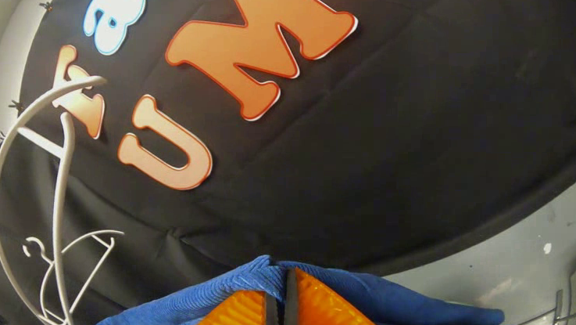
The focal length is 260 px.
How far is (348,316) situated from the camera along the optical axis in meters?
0.088

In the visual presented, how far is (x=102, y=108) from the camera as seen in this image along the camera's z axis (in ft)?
1.965

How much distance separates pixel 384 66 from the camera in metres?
0.497

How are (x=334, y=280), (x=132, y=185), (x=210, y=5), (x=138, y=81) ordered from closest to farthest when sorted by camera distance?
(x=334, y=280) < (x=210, y=5) < (x=138, y=81) < (x=132, y=185)

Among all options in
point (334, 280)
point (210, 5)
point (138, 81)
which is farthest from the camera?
point (138, 81)

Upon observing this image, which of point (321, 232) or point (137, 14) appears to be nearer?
point (137, 14)

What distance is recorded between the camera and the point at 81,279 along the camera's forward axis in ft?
2.298

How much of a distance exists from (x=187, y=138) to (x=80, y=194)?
1.933ft

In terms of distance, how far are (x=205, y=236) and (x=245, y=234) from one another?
0.155m

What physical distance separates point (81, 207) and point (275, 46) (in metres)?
0.962

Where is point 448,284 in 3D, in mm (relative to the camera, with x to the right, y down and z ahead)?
(780, 656, 884)

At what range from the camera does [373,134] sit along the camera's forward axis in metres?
0.599

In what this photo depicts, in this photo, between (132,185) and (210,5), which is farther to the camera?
(132,185)

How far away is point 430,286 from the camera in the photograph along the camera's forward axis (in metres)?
0.942

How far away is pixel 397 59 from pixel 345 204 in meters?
0.482

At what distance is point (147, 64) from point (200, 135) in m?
0.265

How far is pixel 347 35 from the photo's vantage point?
18.27 inches

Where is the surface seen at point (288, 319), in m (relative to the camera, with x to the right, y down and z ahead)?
(0.001, 0.076, 0.087)

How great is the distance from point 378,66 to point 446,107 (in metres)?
0.220

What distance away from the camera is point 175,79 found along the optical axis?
0.549 m

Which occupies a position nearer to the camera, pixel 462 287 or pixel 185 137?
pixel 185 137

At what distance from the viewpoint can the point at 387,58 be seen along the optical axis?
1.586 ft

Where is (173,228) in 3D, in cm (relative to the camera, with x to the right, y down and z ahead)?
(-41.9, 27.4, 82.1)
